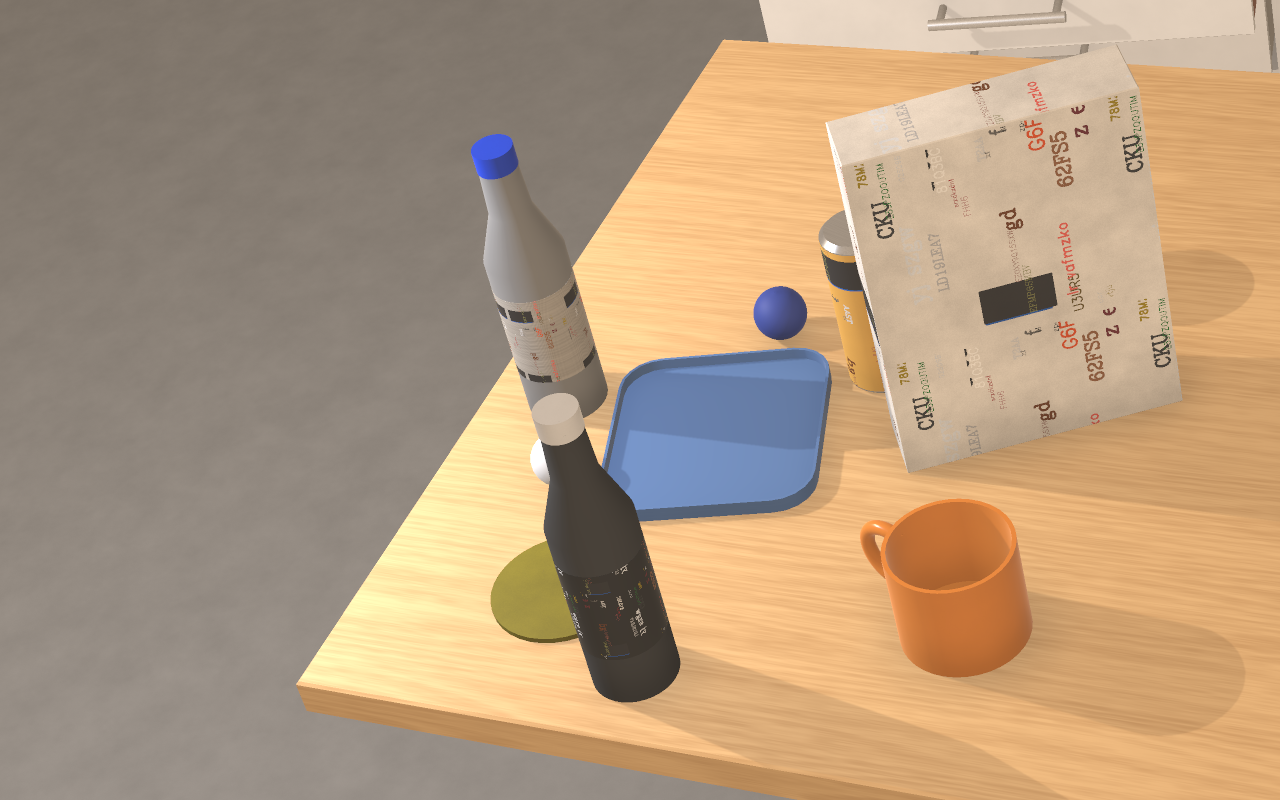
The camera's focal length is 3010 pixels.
Q1. Which one is more distant from the lens: the bottle at (602, 562) or the ball at (780, 313)?
A1. The ball

Q2. Tell me how far it is between the tray at (720, 433) and the ball at (780, 313).
A2. About 0.11 m

Q3. The spot at pixel (454, 48) vs the spot at pixel (1101, 349): how much deeper into the scene is the first?
A3. About 1.88 m

Q4. Roughly how far is the spot at pixel (462, 549) from the spot at pixel (877, 741) in the actual scene?
A4. About 0.37 m

Q5. Straight-line distance, the spot at pixel (791, 776) to the bottle at (602, 562)?
A5. About 0.18 m

Q6. At what distance from the camera does the tray at (720, 433) appear?
A6. About 2.16 m

Q7. What's the distance from my viewpoint to the spot at pixel (374, 270)?
A7. About 3.58 m

Q8. The spot at pixel (374, 270) from the spot at pixel (1101, 349), distance?
A8. About 1.67 m

